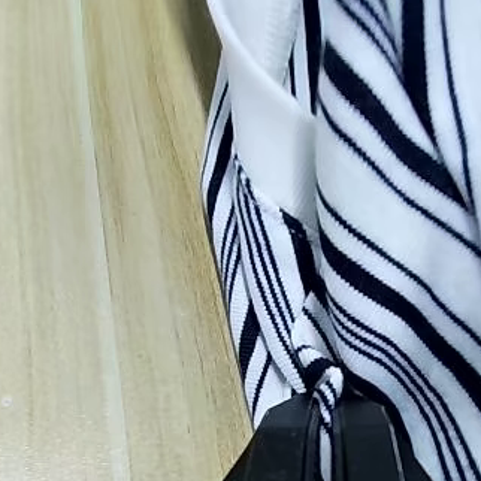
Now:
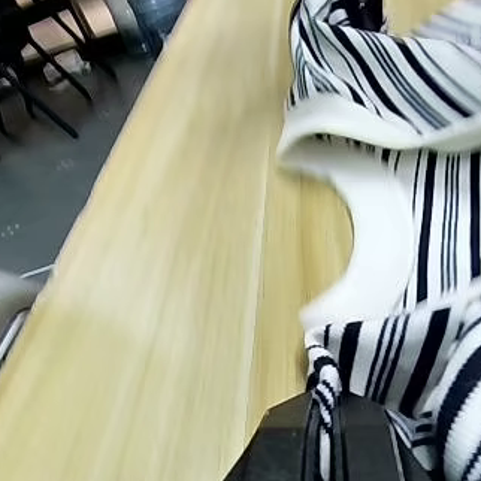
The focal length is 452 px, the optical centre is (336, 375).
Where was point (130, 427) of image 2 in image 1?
out of view
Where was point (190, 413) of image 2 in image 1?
[27, 94]
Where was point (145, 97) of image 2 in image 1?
out of view
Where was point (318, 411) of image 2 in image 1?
on the gripper
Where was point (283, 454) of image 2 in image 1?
on the gripper
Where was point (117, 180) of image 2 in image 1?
out of view
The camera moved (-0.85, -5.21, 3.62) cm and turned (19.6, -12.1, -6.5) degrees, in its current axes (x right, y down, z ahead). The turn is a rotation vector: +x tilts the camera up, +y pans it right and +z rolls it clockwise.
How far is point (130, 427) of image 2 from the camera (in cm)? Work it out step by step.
Match in image 1: out of view, so can't triangulate
Depth by eye ≈ 14.4 cm
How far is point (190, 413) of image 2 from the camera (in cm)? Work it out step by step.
Match in image 1: (27, 94)
Lens distortion: small
With the camera's turn undone = (27, 94) rotated by (-19.6, 12.1, 6.5) degrees = (198, 272)
Disparity in y = 272 − 413 = -141 px
Pixels from centre = 272 − 375 = -103 px
Depth = (focal length × move down − pixels from centre × move ahead) / disparity = (452 × (-5.21) − (-103) × 3.62) / (-141) = (-2354.92 − (-372.86)) / (-141) = -1982.06 / (-141) = 14.1 cm
